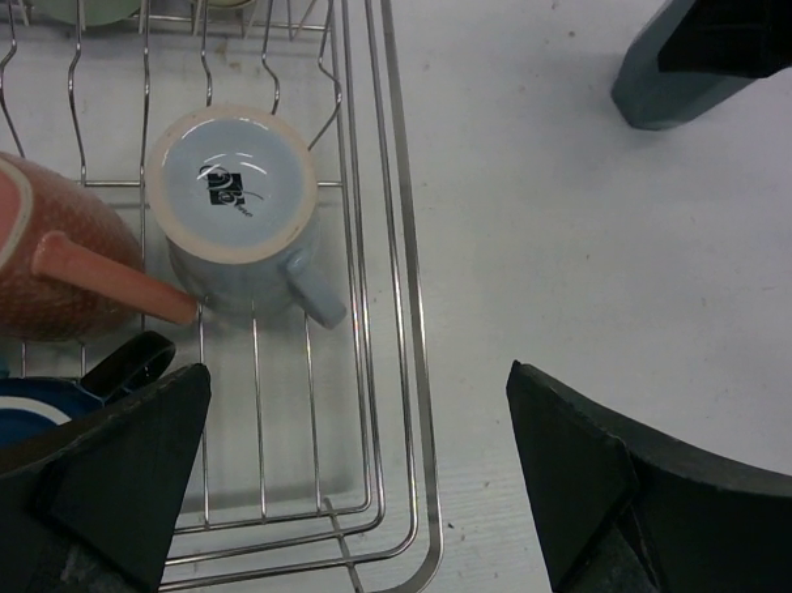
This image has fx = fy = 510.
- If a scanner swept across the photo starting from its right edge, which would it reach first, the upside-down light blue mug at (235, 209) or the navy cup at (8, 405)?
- The upside-down light blue mug
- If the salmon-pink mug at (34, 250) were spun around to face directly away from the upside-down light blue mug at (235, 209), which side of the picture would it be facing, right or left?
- Left
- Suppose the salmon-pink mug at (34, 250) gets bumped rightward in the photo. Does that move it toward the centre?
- Yes
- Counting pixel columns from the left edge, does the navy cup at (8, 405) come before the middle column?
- Yes
